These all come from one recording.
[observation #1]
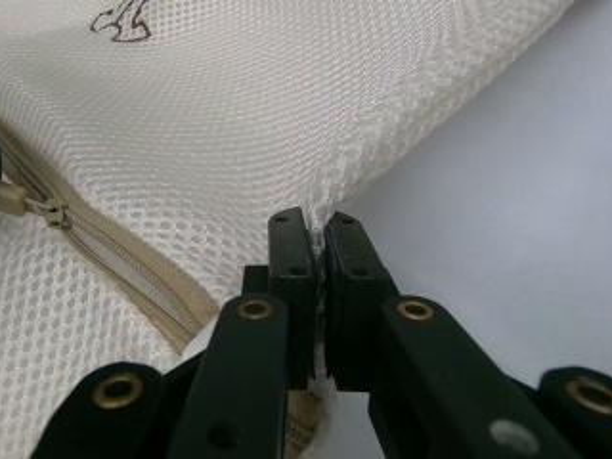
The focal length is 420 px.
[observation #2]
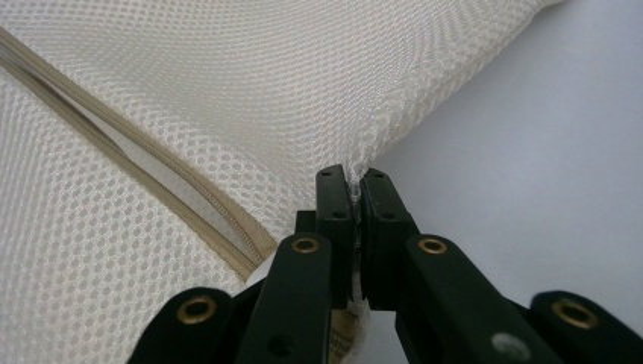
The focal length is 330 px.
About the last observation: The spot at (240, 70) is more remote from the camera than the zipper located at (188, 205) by 5.9 cm.
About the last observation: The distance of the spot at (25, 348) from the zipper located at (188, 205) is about 6.1 cm.
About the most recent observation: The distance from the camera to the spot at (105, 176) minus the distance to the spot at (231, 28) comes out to -6.3 cm.
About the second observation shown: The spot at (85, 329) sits 9.4 cm from the camera.
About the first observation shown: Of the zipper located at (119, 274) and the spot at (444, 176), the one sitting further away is the spot at (444, 176).
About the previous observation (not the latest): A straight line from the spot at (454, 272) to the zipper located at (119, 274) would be 10.1 cm long.
